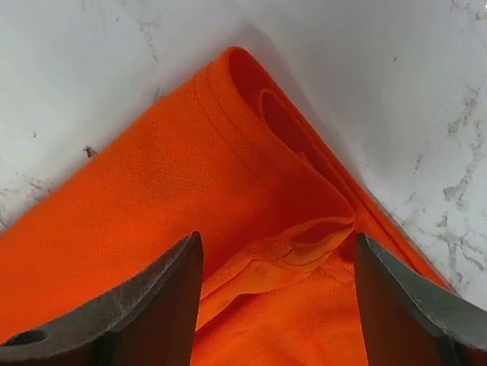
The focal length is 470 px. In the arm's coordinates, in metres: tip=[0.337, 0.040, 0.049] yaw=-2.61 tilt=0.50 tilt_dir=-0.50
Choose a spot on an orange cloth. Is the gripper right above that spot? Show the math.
Orange cloth: at (221, 160)
Going straight down, the gripper lands at: (276, 248)
Error right in the image ≈ -0.024 m
Error up in the image ≈ 0.020 m
Image right, in the arm's axes = (cos(yaw), sin(yaw)) = (cos(-2.61), sin(-2.61)) = (-0.862, -0.507)
Image up, in the arm's axes = (-sin(yaw), cos(yaw)) = (0.507, -0.862)
Move = error right × image right + error up × image up = -0.024 × (-0.862, -0.507) + 0.020 × (0.507, -0.862) = (0.031, -0.005) m
Goal = tip + move = (0.337, 0.040) + (0.031, -0.005) = (0.368, 0.035) m
Distance to move = √(0.031² + (-0.005)²) = 0.031 m
Lined up (within 0.02 m)? 0.031 ≥ 0.02, so no
